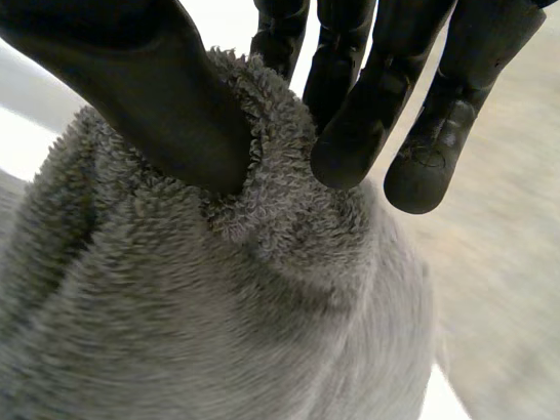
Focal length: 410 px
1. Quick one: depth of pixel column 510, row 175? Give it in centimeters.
61.9 cm
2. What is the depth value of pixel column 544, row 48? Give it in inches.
25.5 in
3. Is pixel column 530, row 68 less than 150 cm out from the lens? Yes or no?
yes
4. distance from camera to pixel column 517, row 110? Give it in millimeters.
644 mm
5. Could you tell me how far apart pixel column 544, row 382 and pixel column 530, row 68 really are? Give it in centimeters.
48.4 cm
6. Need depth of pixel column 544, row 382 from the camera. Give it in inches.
20.2 in
